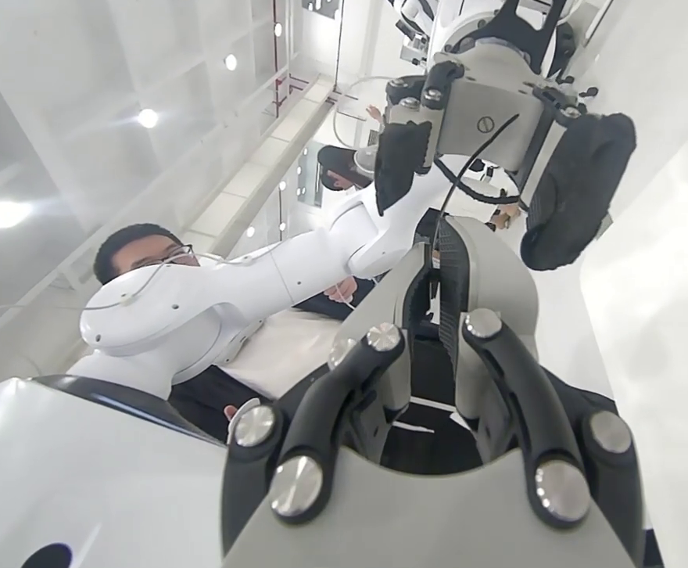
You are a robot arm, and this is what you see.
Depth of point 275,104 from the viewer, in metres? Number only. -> 6.58
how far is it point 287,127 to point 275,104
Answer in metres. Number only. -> 0.59
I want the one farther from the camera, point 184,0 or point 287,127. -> point 287,127
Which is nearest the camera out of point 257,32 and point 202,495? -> point 202,495
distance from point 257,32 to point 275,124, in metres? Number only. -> 1.42
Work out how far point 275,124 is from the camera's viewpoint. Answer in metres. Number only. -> 6.50
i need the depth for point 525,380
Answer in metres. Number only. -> 0.07
